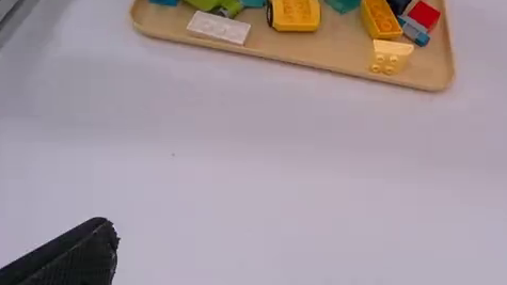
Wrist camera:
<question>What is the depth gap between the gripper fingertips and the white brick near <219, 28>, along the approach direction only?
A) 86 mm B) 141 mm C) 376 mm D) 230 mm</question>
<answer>C) 376 mm</answer>
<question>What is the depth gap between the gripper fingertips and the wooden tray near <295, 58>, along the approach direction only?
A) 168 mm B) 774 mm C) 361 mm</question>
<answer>C) 361 mm</answer>
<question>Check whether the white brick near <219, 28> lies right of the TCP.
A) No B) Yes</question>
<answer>A) No</answer>
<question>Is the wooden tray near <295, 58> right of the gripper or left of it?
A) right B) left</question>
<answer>B) left</answer>
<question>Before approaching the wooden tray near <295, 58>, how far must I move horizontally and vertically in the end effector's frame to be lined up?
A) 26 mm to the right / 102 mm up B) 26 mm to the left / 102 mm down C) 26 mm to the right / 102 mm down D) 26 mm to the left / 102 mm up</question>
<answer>B) 26 mm to the left / 102 mm down</answer>
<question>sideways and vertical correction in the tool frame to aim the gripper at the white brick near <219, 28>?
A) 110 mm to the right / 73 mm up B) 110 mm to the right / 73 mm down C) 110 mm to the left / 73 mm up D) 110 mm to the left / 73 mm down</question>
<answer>D) 110 mm to the left / 73 mm down</answer>
